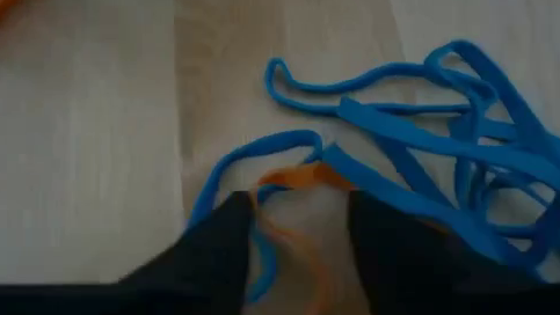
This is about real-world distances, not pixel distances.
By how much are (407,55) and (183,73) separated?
8.5cm

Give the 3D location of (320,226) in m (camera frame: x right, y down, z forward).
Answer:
(0.013, 0.022, 0.122)

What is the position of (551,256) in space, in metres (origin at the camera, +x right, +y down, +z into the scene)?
(0.080, 0.029, 0.113)

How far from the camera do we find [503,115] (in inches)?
5.17

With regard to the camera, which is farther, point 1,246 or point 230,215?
point 1,246

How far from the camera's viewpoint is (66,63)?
0.14 meters

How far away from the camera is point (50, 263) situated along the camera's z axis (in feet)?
0.41

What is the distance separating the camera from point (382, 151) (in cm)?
12.8

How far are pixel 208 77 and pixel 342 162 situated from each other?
0.199ft

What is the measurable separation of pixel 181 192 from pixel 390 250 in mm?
76

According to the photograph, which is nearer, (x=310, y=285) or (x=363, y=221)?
(x=363, y=221)

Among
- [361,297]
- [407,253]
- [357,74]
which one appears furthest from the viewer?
[357,74]

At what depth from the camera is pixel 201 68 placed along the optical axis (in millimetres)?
142

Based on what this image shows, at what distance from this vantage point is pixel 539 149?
0.402 feet

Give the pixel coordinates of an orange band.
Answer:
(295, 177)

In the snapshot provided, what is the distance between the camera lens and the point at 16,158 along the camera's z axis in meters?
0.14

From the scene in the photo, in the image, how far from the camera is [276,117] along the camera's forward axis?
13.5 cm

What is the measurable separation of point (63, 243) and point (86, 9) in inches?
3.73
